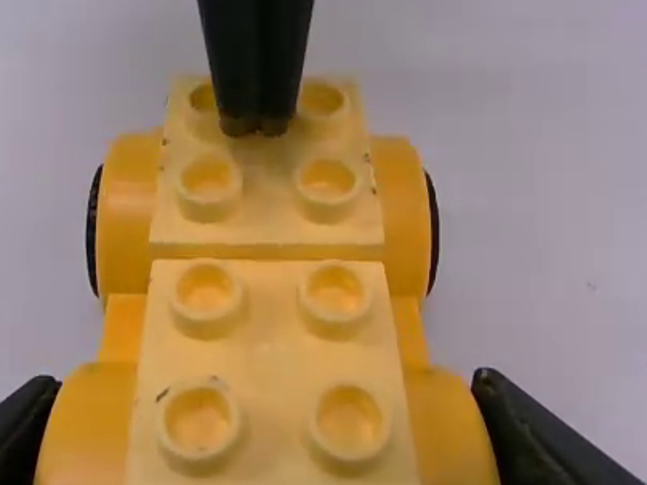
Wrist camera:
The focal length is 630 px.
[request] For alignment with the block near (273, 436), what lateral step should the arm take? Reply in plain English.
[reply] Should be 1 mm right.
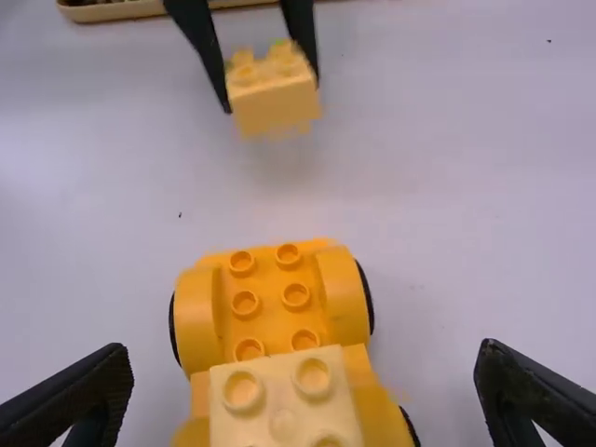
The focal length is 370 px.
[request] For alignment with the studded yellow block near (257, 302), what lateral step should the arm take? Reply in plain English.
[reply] Should be 14 mm left.
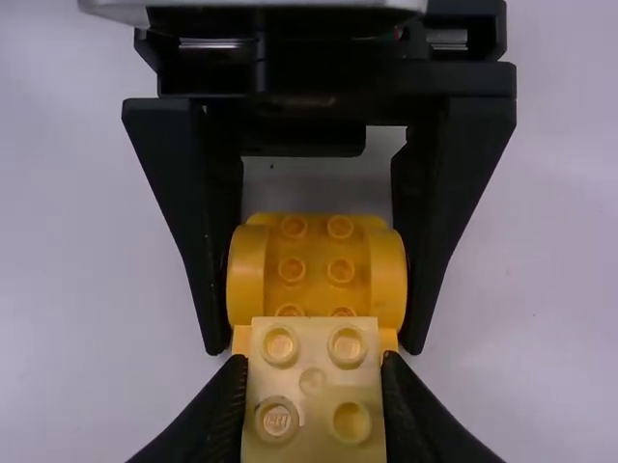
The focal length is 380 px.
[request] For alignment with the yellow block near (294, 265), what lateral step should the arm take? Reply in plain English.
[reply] Should be 6 mm left.
